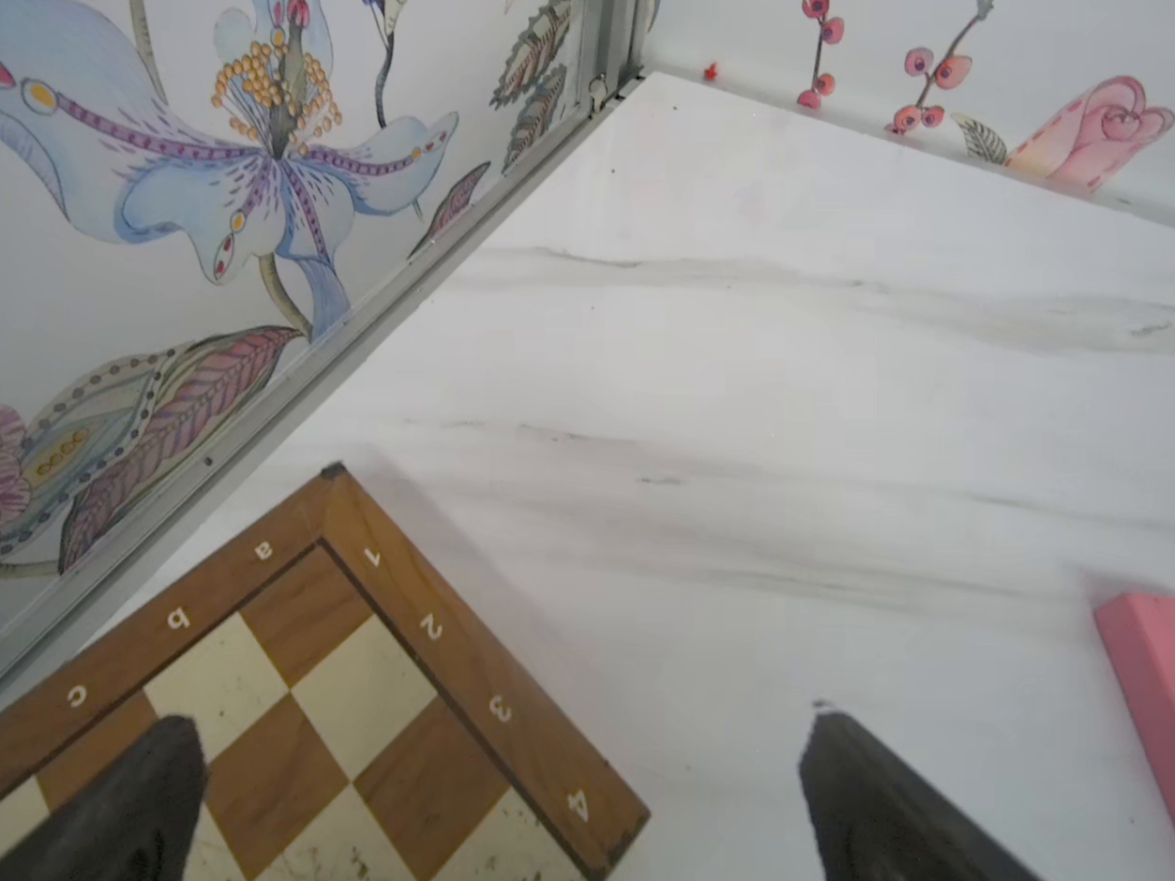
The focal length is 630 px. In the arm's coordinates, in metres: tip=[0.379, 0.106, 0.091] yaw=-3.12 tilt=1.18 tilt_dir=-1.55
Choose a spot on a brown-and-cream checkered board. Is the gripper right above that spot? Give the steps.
Brown-and-cream checkered board: at (395, 589)
Where the gripper would land: (508, 820)
Error right in the image ≈ -0.030 m
Error up in the image ≈ 0.049 m
Image right, in the arm's axes = (cos(yaw), sin(yaw)) = (cos(-3.12), sin(-3.12)) = (-1.000, -0.022)
Image up, in the arm's axes = (-sin(yaw), cos(yaw)) = (0.022, -1.000)
Move = error right × image right + error up × image up = -0.030 × (-1.000, -0.022) + 0.049 × (0.022, -1.000) = (0.031, -0.048) m
Goal = tip + move = (0.379, 0.106) + (0.031, -0.048) = (0.410, 0.058) m
Length of the move = √(0.031² + (-0.048)²) = 0.057 m
Lined up (within 0.02 m)? 0.057 ≥ 0.02, so no
